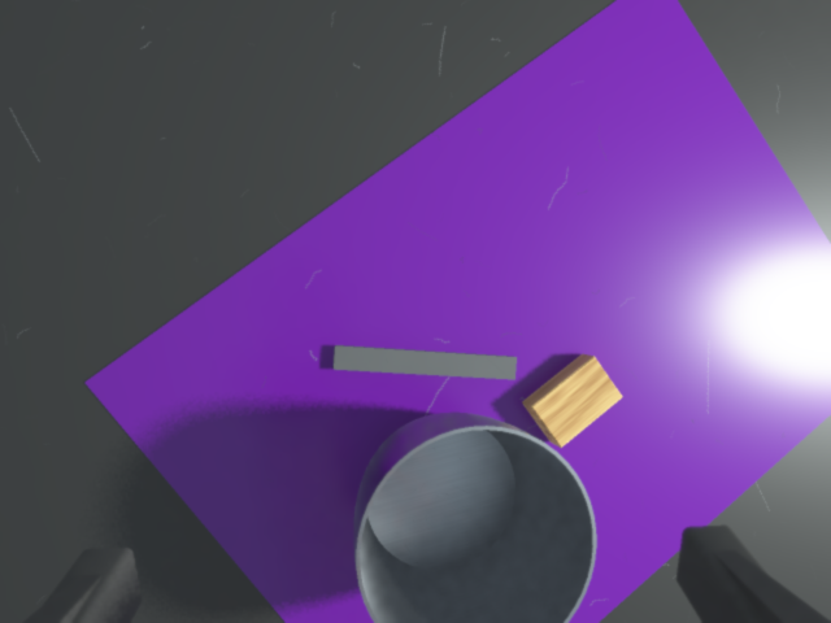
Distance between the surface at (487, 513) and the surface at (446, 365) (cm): 7.3 cm
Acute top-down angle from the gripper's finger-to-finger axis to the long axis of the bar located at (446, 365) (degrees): 6°
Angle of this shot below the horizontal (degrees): 80°
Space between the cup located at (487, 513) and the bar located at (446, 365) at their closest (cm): 1.8 cm
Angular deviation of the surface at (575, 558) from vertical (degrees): 1°
